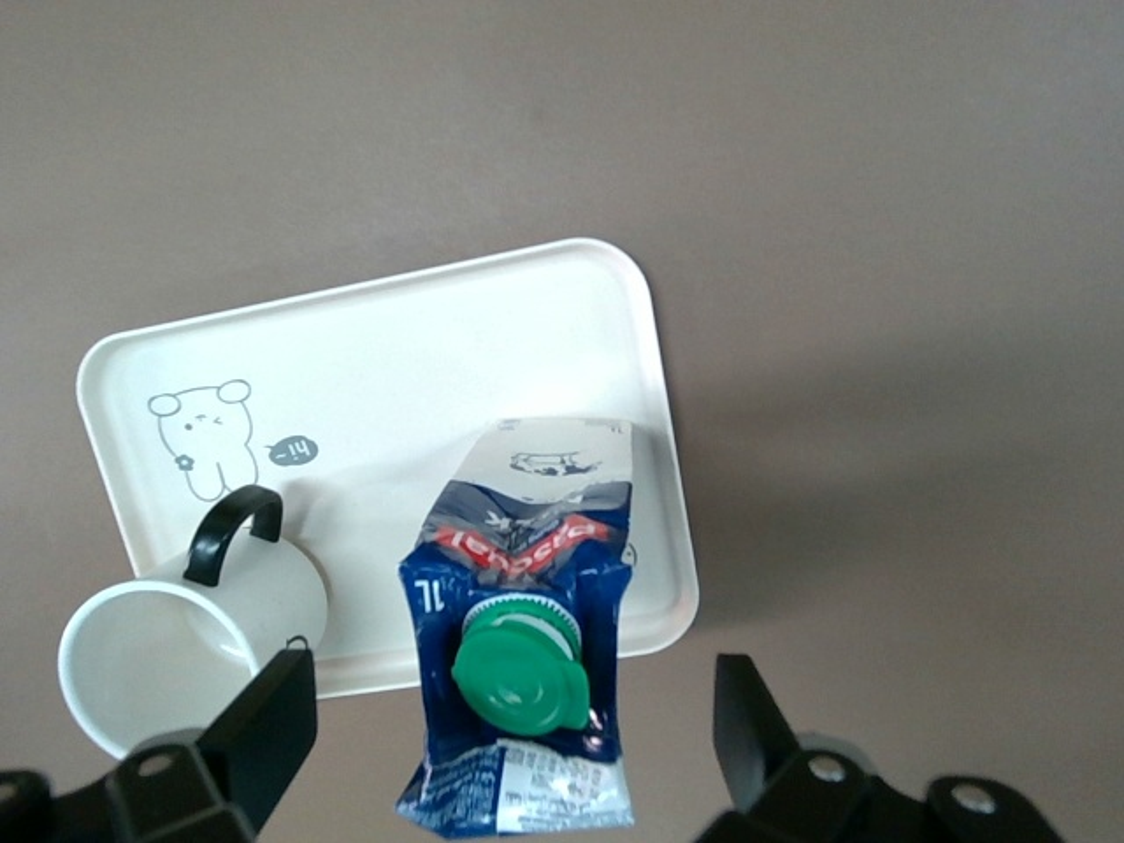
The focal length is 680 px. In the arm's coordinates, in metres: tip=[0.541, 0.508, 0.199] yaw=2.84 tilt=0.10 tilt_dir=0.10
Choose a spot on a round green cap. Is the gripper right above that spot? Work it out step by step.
Round green cap: pixel (515, 685)
Spot straight below the gripper: (524, 661)
Offset right in the picture ≈ -0.002 m
Offset up in the picture ≈ -0.007 m
Picture right, in the arm's axes = (cos(yaw), sin(yaw)) = (cos(2.84), sin(2.84)) = (-0.955, 0.297)
Picture up, in the arm's axes = (-sin(yaw), cos(yaw)) = (-0.297, -0.955)
Move = offset right × picture right + offset up × picture up = -0.002 × (-0.955, 0.297) + (-0.007) × (-0.297, -0.955) = (0.004, 0.006) m
New position = tip + move = (0.541, 0.508) + (0.004, 0.006) = (0.545, 0.514) m
Length of the move = √(0.004² + 0.006²) = 0.007 m
Lined up (within 0.02 m)? 0.007 < 0.02, so yes
